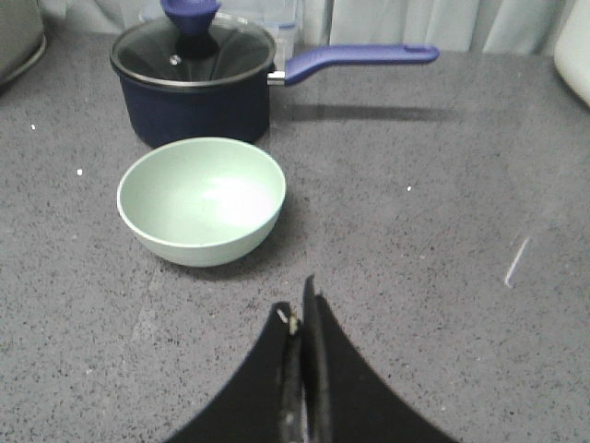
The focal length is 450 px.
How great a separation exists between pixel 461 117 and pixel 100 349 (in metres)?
0.459

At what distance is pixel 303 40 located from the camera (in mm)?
689

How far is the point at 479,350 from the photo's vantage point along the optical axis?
12.89 inches

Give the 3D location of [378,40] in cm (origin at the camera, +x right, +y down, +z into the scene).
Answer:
(12.1, -25.9, 68.7)

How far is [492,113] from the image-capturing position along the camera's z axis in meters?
0.557

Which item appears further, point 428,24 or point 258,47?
point 428,24

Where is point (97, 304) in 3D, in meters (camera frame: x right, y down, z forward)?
(-0.154, 0.071, 0.348)

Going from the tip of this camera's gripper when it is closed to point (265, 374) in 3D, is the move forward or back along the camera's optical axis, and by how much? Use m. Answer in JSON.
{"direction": "back", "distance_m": 0.037}

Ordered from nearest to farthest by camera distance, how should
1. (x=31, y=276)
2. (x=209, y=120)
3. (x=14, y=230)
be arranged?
1. (x=31, y=276)
2. (x=14, y=230)
3. (x=209, y=120)

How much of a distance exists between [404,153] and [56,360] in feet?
1.226

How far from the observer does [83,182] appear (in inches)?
17.67

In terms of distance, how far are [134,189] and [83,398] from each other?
16.0 centimetres

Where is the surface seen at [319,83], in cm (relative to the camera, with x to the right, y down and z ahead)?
(2.8, -17.2, 60.6)

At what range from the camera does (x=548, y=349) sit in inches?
12.95

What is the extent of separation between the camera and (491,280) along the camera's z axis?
0.372m

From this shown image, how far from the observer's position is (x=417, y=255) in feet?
1.279

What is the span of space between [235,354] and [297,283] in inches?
2.98

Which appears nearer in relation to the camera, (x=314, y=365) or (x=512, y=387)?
(x=314, y=365)

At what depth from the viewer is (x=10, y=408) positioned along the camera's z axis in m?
0.291

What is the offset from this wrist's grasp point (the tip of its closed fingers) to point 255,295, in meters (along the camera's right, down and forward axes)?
(-0.034, 0.034, 0.239)

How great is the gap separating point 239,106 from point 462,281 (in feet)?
0.878

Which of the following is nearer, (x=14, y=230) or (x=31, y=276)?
(x=31, y=276)

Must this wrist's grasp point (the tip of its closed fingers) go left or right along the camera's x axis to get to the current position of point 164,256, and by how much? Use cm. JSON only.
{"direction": "left", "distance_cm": 10.1}

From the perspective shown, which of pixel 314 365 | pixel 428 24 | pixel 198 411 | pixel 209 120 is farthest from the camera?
pixel 428 24

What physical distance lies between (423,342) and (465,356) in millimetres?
29

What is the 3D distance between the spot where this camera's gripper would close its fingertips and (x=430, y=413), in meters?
0.220

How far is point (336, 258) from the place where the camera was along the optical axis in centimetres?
38.5
